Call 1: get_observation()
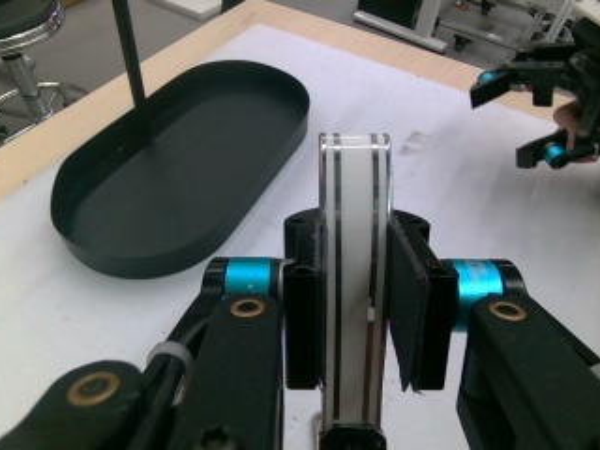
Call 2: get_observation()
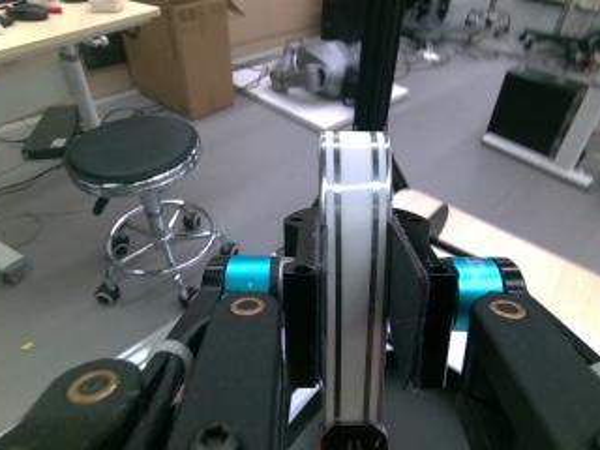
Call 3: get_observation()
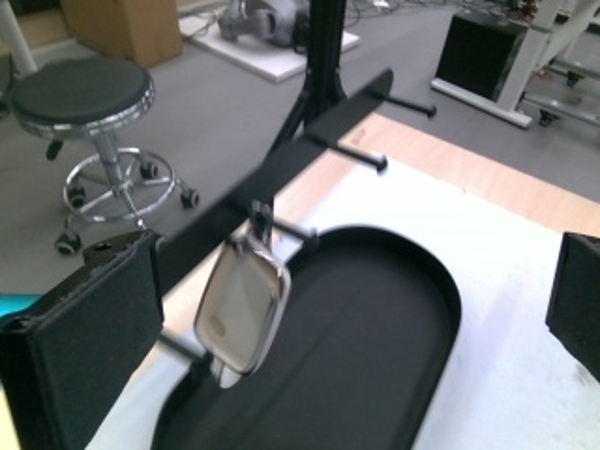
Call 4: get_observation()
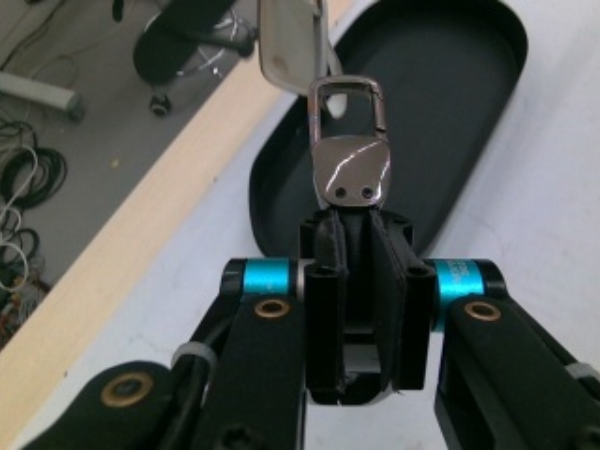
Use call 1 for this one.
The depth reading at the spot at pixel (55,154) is 0.42 m.
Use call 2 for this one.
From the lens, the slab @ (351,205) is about 0.09 m away.
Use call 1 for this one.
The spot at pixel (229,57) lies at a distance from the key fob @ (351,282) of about 0.52 m.
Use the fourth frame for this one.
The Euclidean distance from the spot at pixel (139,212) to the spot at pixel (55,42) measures 1.56 m.
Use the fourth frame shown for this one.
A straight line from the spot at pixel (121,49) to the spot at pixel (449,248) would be 1.52 m long.
